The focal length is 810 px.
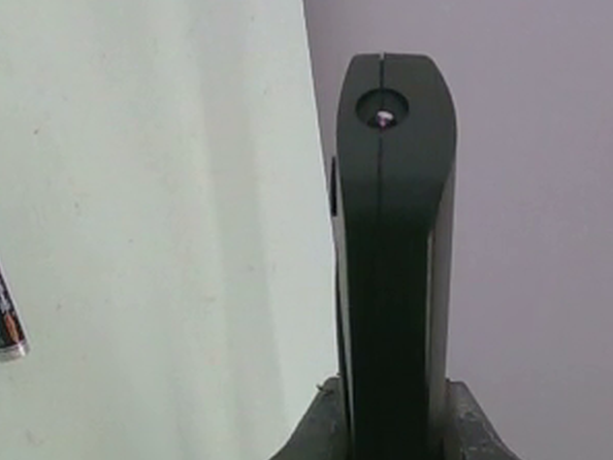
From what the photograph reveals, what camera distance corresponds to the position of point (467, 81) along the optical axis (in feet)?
2.337

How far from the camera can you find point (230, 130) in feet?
1.581

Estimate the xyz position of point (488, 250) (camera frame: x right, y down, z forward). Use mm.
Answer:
(164, 19, 713)

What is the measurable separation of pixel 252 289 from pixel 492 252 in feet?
0.997

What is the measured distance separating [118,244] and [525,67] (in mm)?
471

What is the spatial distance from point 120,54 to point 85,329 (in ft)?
0.414

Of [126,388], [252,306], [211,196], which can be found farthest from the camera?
[252,306]

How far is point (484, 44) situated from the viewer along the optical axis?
27.87 inches

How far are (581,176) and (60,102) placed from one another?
49.8 centimetres

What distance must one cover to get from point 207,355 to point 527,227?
38.8cm

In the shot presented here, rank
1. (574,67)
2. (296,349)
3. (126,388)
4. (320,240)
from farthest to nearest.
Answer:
(574,67) > (320,240) > (296,349) > (126,388)

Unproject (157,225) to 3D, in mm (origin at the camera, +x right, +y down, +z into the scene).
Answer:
(-66, -1, 379)

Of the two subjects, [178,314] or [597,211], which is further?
[597,211]

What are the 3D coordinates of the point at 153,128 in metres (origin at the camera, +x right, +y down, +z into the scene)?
(-0.069, -0.046, 0.387)

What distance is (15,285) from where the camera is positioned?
276 mm

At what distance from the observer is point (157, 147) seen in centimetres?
39.0

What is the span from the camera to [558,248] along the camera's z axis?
69.6 centimetres

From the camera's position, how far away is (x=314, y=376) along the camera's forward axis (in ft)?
1.898

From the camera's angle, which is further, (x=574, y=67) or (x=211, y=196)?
(x=574, y=67)

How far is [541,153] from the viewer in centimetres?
69.7

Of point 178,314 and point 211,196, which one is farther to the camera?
point 211,196

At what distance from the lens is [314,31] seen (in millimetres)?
748

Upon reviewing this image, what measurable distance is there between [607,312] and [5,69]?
21.90 inches
